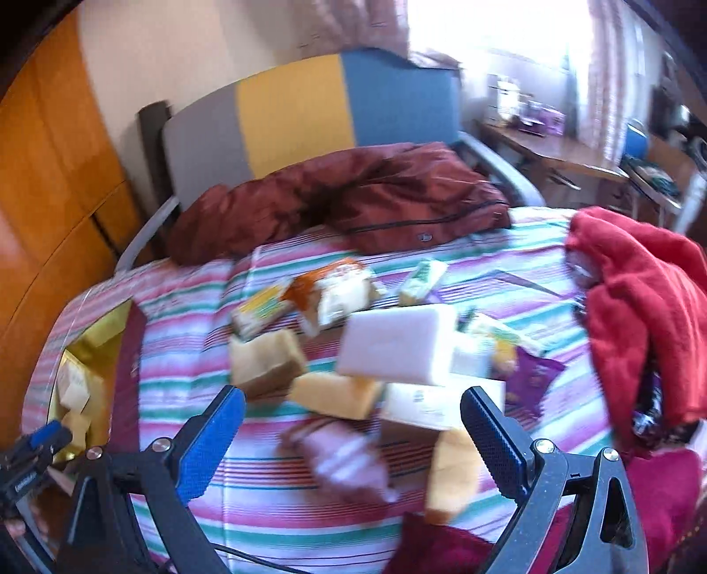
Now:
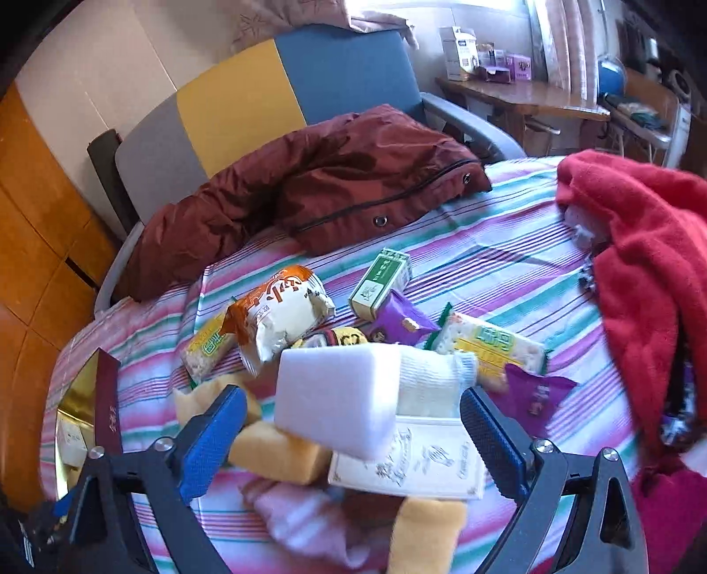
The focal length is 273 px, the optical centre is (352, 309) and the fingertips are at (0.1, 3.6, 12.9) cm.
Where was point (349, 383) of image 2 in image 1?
[420, 331]
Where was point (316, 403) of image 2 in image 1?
[386, 347]
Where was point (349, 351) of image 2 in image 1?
[417, 310]
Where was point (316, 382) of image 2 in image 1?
[388, 331]
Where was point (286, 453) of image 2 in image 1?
[346, 393]
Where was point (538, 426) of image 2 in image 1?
[536, 397]
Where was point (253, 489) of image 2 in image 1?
[299, 431]
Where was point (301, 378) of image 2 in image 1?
[373, 330]
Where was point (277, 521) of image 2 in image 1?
[323, 457]
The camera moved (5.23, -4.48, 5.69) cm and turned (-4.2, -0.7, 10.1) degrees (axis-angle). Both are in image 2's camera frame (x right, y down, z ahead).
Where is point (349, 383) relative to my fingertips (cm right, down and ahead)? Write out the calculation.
In image 1: (420, 331)
Lens distortion: small
With the camera's turn undone = (420, 331) rotated by (4.2, 0.7, -10.1) degrees = (424, 299)
Shift in y = 299 − 383 = -84 px
Pixels from centre = 299 − 309 = -10 px
Depth = (focal length × move down − pixels from centre × move ahead) / shift = (273 × (-4.48) − (-10) × 5.69) / (-84) = (-1223.04 − (-56.9)) / (-84) = -1166.14 / (-84) = 13.9 cm
Right of the camera = (x − centre x) × depth / focal length = (349 − 352) × 13.9 / 273 = -0.2 cm
Down from the camera = (y − centre y) × depth / focal length = (383 − 309) × 13.9 / 273 = 3.8 cm
Offset = (right, down, depth) − fingertips = (-0.2, 3.8, 13.9) − (0.1, 3.6, 12.9) = (-0.3, 0.2, 1.0) cm
Between the fingers? maybe
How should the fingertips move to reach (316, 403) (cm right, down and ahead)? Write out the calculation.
In image 1: (386, 347)
Lens distortion: small
With the camera's turn undone = (386, 347) rotated by (4.2, 0.7, -10.1) degrees = (393, 320)
Shift in y = 320 − 403 = -83 px
Pixels from centre = 320 − 309 = 11 px
Depth = (focal length × move down − pixels from centre × move ahead) / shift = (273 × (-4.48) − 11 × 5.69) / (-83) = (-1223.04 − 62.59) / (-83) = -1285.63 / (-83) = 15.5 cm
Right of the camera ≈ -2.1 cm
Down from the camera ≈ 5.6 cm
Offset = (right, down, depth) − fingertips = (-2.1, 5.6, 15.5) − (0.1, 3.6, 12.9) = (-2.2, 2.0, 2.6) cm
Between the fingers? no
